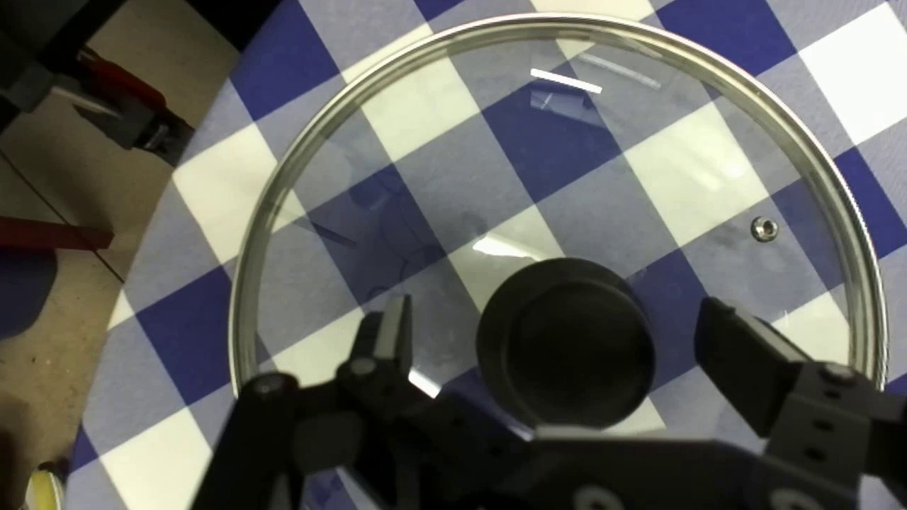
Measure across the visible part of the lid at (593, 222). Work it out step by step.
True size ≈ 23.5 cm
Edge pixels: (270, 181), (874, 259)
Size in the image = sqrt((874 - 270)^2 + (259 - 181)^2) = 609 px
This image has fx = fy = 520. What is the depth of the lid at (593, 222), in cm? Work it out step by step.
Depth = focal length * true size / size in the image = 520 * 23.5 / 609 = 20.1 cm
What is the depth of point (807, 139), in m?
0.195
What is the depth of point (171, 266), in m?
0.219
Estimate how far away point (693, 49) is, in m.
0.194
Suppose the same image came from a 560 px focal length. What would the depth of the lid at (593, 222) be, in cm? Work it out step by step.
Depth = focal length * true size / size in the image = 560 * 23.5 / 609 = 21.6 cm
